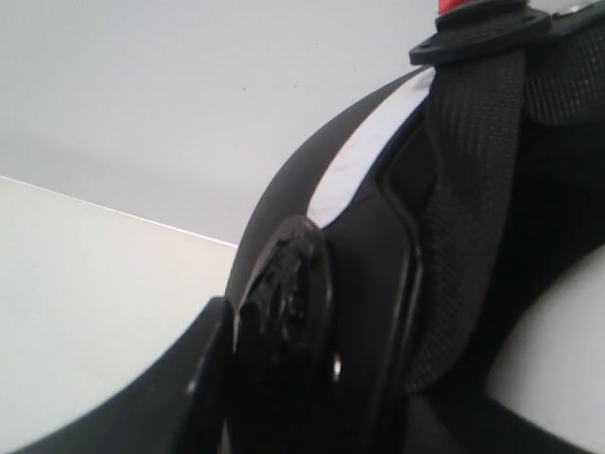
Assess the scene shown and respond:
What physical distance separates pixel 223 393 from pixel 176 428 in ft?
0.119

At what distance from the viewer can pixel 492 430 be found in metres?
0.065

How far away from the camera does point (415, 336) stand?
0.079 meters

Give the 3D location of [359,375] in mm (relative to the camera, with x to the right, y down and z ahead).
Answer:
(10, 28, 80)

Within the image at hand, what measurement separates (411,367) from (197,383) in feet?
0.118

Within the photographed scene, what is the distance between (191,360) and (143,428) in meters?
0.022

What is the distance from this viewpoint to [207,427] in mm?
87

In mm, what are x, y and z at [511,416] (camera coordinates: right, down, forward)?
(31, 31, 70)

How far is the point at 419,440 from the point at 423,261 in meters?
0.028

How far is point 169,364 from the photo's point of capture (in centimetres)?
8.4

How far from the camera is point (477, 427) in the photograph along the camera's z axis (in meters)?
0.066

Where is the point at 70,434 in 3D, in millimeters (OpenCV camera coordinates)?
(-31, 30, 63)

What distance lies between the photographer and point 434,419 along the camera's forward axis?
6.8cm

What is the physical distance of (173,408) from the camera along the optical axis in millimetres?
70

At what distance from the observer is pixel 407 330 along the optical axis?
0.078 metres

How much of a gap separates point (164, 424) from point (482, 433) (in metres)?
0.044

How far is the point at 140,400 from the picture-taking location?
0.072 m
